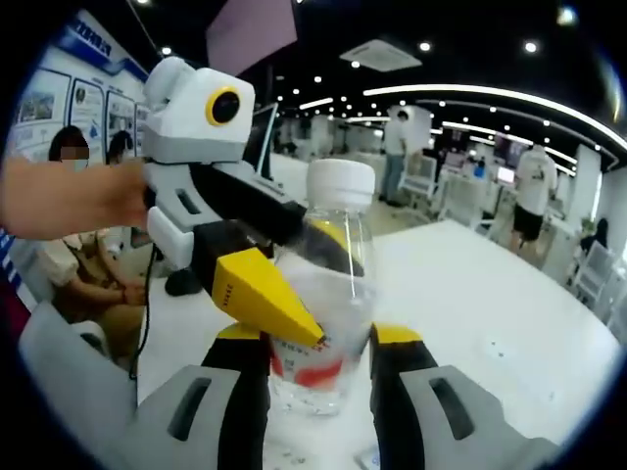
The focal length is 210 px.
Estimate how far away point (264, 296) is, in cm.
7.4
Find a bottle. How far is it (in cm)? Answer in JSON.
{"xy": [327, 264], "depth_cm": 8.2}
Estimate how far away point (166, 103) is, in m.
0.085
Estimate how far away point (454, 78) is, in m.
2.423
